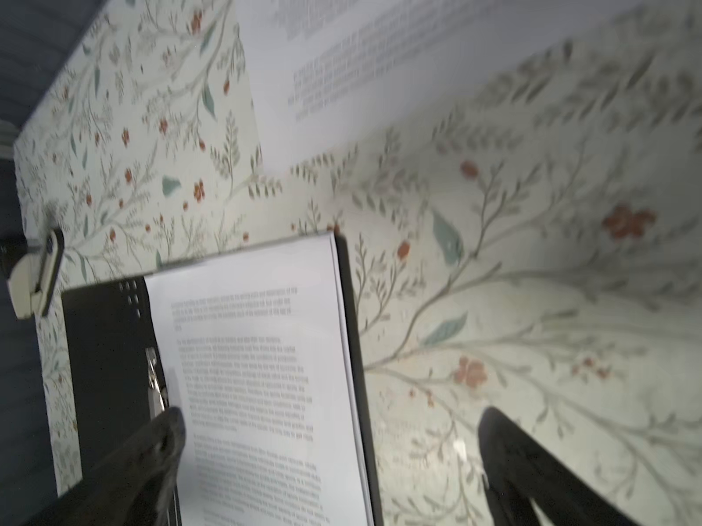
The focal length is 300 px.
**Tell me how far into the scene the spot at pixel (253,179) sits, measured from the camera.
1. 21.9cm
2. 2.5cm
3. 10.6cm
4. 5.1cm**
1. 21.9cm

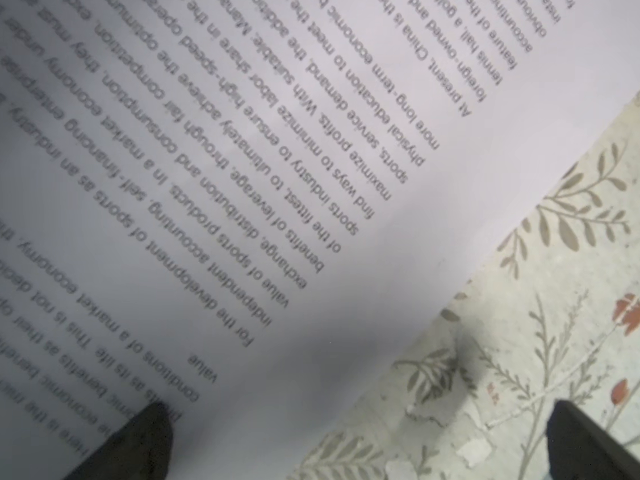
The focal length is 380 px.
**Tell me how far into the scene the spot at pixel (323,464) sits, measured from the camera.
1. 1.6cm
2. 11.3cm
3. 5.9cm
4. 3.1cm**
2. 11.3cm

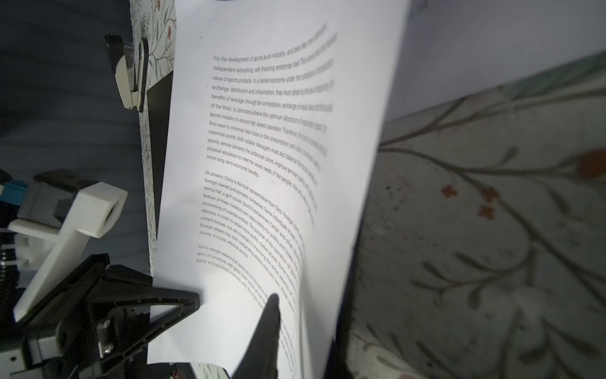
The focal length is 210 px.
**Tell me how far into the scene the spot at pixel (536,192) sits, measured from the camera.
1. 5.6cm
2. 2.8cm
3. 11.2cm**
1. 5.6cm

